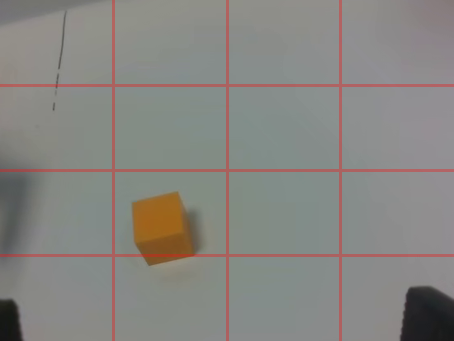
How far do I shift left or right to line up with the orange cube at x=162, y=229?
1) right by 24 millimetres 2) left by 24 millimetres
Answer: 2
